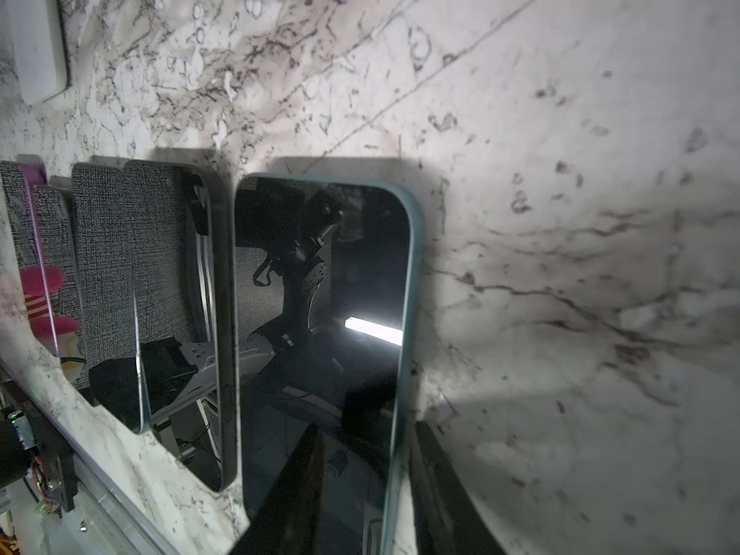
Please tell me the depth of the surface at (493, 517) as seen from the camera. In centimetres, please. 9.1 centimetres from the camera.
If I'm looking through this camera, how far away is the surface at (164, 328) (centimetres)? Approximately 15.3 centimetres.
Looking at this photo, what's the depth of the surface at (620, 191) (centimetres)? Roughly 6.4 centimetres.
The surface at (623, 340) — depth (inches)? Maybe 2.7 inches.
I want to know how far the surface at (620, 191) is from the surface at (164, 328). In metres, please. I'd say 0.181 metres.
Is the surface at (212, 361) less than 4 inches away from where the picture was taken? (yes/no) No.
